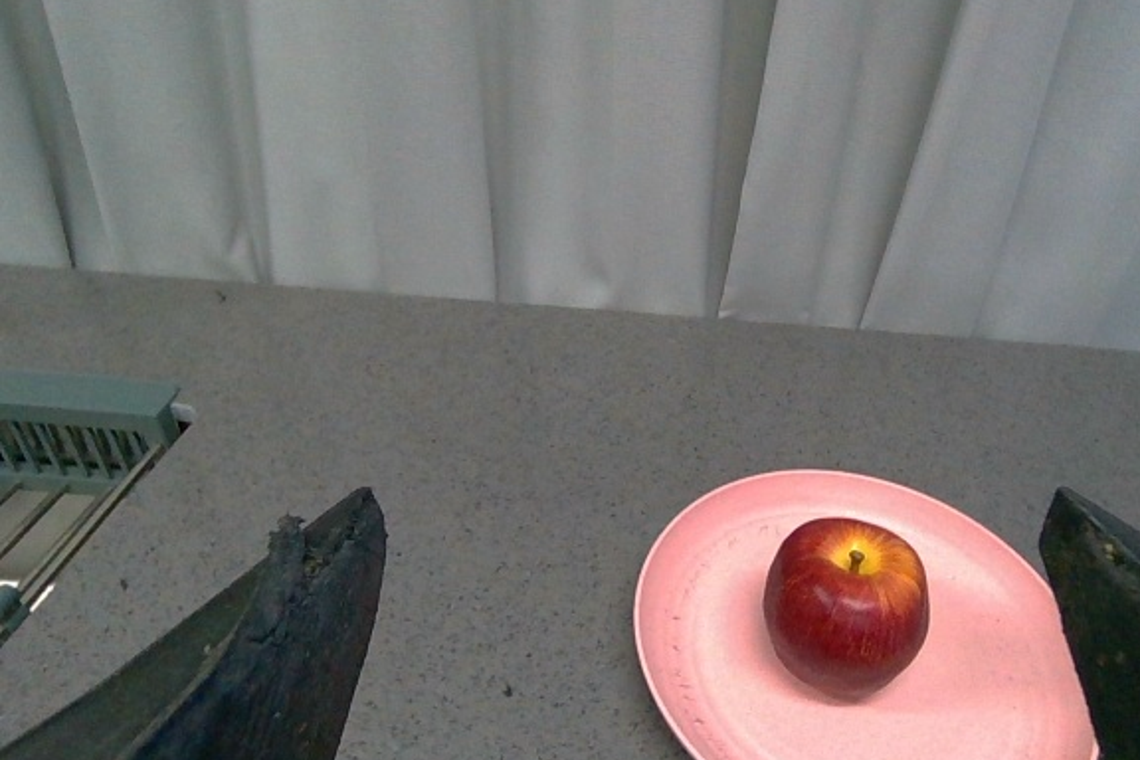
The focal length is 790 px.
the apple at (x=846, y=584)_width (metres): 0.074
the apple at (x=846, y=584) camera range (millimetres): 357
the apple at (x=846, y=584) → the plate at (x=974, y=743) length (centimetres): 10.3
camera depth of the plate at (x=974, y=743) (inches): 14.6
